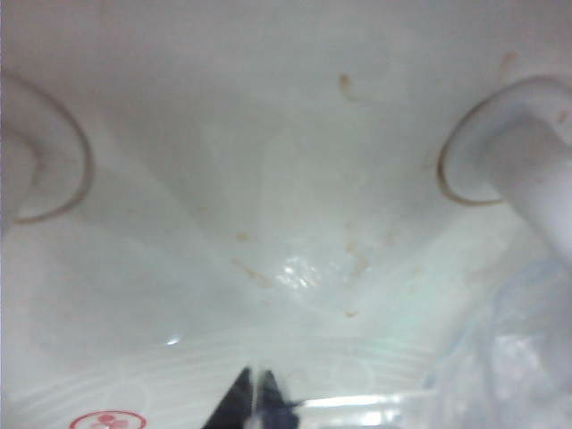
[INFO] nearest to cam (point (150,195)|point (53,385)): Point (150,195)
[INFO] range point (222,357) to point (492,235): 87 millimetres
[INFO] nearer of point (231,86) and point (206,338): Point (231,86)
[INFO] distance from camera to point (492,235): 109 millimetres
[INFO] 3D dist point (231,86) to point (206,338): 77 millimetres
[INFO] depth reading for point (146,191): 80 millimetres
